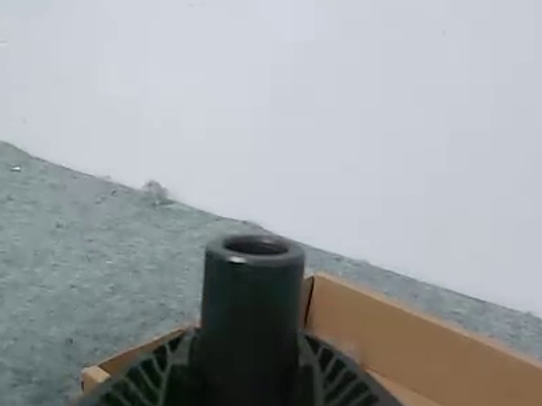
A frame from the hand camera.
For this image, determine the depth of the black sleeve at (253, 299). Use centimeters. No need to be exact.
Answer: About 10 centimeters
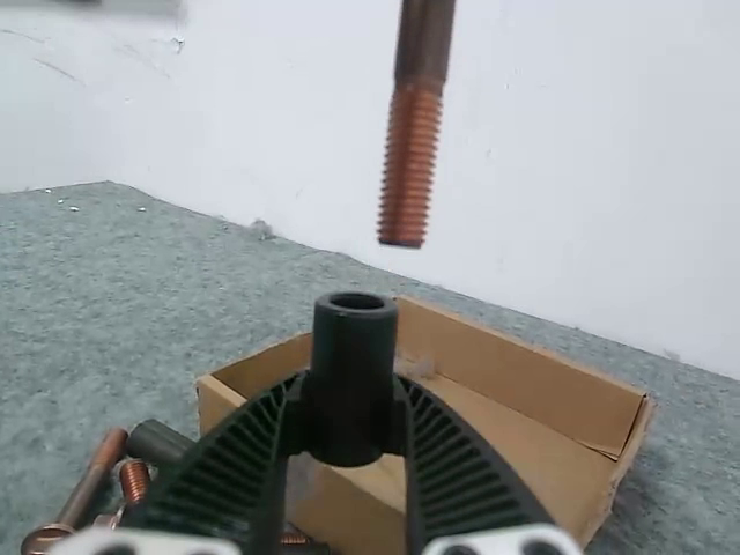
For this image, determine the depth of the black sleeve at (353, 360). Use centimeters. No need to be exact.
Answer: About 11 centimeters
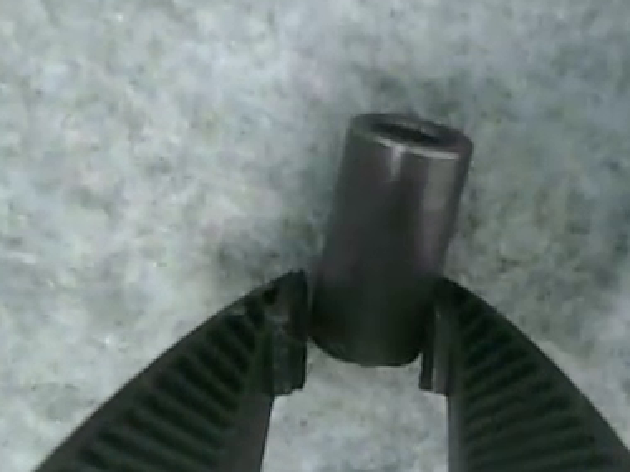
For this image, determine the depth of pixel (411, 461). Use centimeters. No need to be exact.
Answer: About 13 centimeters
